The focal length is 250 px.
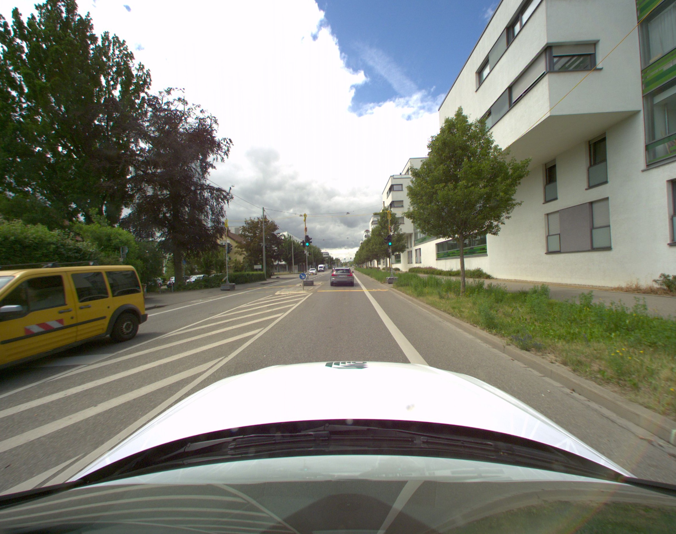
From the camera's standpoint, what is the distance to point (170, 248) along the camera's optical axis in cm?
2234

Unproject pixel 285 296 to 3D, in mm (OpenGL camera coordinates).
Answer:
(-3050, -1635, -13414)

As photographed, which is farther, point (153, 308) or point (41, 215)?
point (41, 215)

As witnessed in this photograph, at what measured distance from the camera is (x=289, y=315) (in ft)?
26.9

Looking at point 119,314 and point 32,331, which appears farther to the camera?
point 119,314

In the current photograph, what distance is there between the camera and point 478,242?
79.2ft

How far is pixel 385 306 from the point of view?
9.64 metres

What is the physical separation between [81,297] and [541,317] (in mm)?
10038

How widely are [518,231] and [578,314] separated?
1315 cm

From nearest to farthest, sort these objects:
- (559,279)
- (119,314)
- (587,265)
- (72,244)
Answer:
(119,314) → (72,244) → (587,265) → (559,279)

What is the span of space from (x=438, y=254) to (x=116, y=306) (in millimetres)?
32173

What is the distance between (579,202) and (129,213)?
36.6m

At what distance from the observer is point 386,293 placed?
13.8 meters

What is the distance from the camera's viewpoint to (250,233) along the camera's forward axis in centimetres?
4230

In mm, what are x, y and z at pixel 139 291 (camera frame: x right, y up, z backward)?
(-5166, -654, -6440)

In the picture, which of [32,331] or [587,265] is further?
[587,265]

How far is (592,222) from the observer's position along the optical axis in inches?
468

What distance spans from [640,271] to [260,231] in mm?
40510

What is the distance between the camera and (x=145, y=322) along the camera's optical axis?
6.54 metres

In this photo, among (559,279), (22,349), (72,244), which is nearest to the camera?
(22,349)

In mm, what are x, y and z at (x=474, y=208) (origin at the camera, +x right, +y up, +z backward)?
(5391, 2325, -10396)

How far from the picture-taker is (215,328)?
664 cm

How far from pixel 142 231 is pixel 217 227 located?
7.77 m
